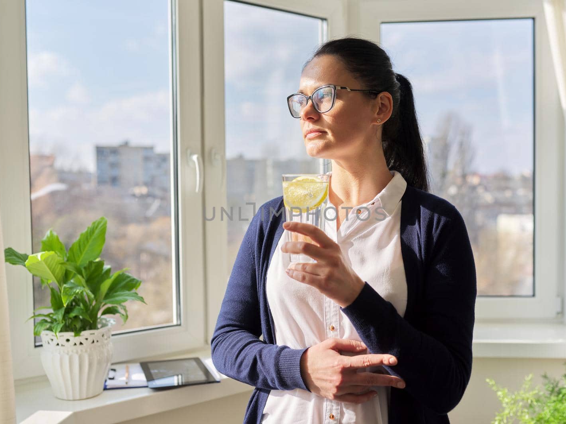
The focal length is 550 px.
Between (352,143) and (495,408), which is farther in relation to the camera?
(495,408)

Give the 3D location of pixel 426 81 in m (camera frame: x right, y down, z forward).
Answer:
(0.68, -0.62, 2.59)

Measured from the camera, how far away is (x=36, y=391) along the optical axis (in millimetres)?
1815

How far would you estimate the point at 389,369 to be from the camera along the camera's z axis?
1.06 meters

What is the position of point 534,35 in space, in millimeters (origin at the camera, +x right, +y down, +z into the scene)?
(1184, -832, 2553)

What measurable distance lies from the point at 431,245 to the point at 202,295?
1.30 metres

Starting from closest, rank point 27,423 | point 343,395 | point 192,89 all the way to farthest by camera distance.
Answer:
point 343,395 < point 27,423 < point 192,89

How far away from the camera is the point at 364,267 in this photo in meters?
1.19

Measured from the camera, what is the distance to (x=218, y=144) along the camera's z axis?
2259 mm

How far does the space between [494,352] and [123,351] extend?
148 centimetres

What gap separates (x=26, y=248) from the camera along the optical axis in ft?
6.01

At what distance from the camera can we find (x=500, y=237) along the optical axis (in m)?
2.58

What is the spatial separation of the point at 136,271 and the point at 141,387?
1.58 feet

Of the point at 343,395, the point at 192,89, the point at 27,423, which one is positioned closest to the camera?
the point at 343,395

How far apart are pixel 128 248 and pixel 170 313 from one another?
32 cm

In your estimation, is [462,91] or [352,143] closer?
[352,143]

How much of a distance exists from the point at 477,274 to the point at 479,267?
0.11ft

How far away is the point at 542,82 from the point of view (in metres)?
2.54

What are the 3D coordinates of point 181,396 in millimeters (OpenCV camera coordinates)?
(-343, 626, 1859)

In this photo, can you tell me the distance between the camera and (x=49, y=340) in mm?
1688

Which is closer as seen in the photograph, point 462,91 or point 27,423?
point 27,423

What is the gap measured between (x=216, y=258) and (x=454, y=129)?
127 cm

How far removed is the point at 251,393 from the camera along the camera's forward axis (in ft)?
6.82
